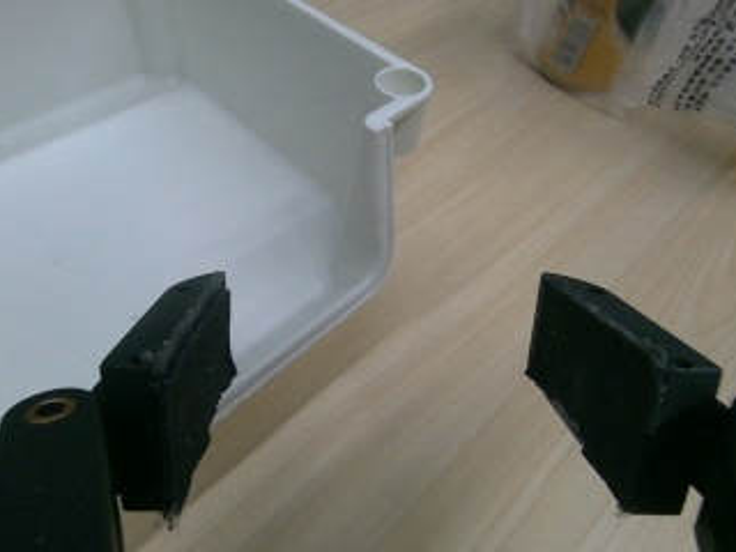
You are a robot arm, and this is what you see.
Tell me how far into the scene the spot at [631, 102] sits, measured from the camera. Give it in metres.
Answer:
About 0.290 metres.
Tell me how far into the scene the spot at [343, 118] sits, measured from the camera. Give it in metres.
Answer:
About 0.201 metres.
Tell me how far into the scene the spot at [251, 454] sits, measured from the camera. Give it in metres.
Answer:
About 0.167 metres.
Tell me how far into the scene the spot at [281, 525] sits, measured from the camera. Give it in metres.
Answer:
About 0.155 metres.
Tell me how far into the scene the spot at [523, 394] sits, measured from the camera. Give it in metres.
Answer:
About 0.190 metres.
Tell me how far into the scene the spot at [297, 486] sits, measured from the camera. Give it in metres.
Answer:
About 0.163 metres.
